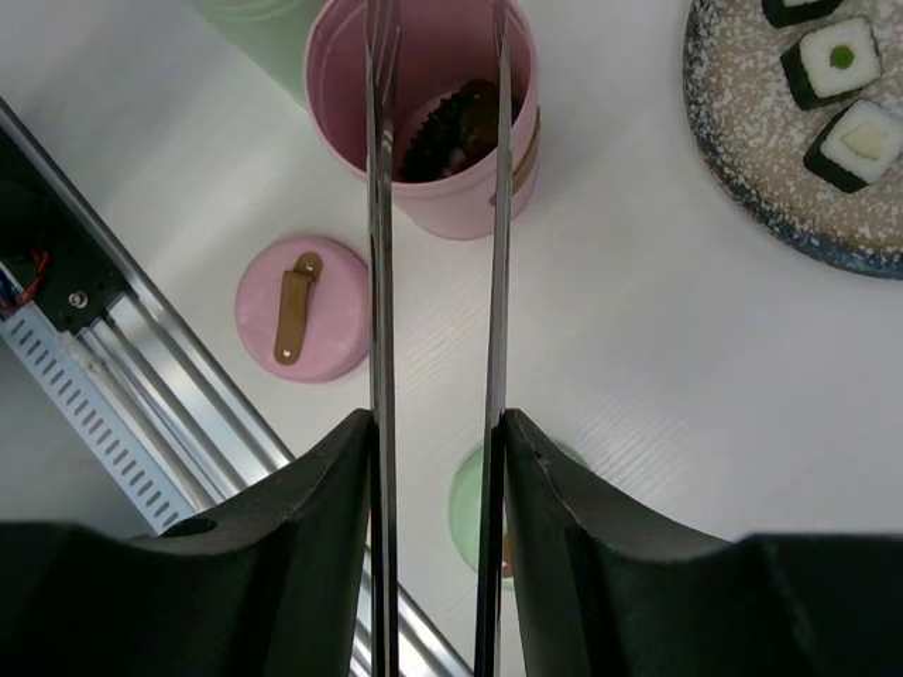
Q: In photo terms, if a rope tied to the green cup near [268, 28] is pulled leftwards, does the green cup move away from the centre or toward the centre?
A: Away from the centre.
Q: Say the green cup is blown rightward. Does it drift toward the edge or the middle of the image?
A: The middle.
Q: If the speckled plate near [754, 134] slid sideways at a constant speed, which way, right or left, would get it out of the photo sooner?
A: Right.
